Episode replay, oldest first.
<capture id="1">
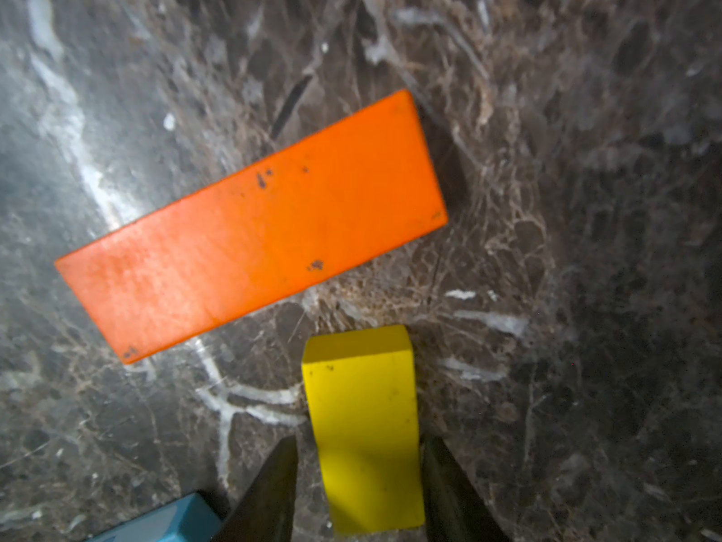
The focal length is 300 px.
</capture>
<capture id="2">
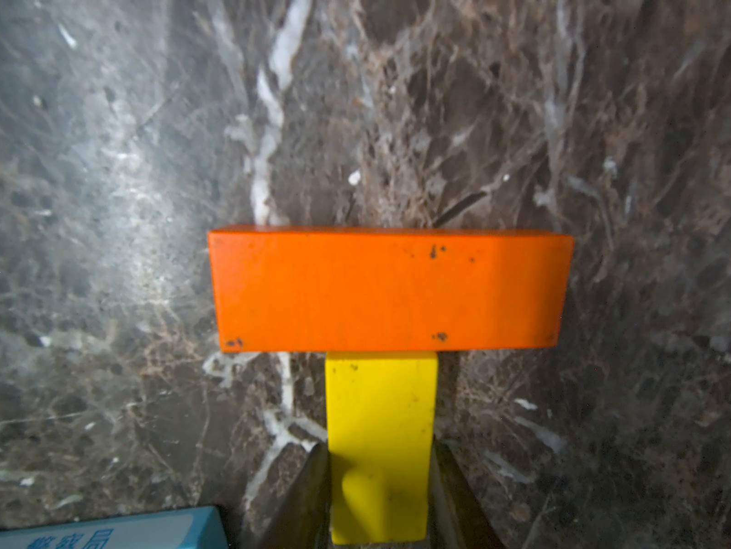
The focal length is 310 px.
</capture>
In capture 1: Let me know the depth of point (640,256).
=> approx. 9.2cm
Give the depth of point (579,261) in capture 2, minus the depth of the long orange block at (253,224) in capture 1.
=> 2.3cm
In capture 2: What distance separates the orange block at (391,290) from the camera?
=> approx. 7.5cm
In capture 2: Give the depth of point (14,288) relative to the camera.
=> approx. 8.7cm
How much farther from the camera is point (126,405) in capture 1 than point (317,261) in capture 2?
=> 2.2cm
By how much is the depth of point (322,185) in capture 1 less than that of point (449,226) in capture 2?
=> 2.0cm
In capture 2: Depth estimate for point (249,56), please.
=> approx. 7.6cm
